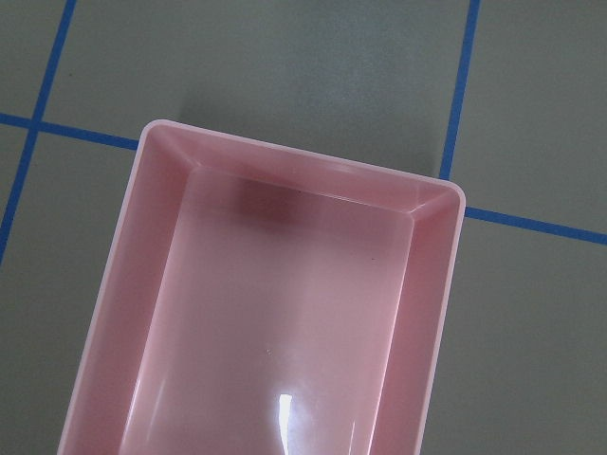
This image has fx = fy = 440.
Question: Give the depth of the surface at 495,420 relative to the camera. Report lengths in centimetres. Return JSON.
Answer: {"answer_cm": 40.2}

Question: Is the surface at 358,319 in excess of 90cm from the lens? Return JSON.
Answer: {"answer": false}

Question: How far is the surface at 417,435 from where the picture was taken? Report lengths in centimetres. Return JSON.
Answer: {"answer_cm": 30.6}

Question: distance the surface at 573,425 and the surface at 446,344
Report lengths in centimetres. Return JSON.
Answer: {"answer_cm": 13.7}

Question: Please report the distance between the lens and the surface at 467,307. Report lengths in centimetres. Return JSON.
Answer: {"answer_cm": 41.3}

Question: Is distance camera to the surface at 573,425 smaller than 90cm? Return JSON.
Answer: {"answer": true}

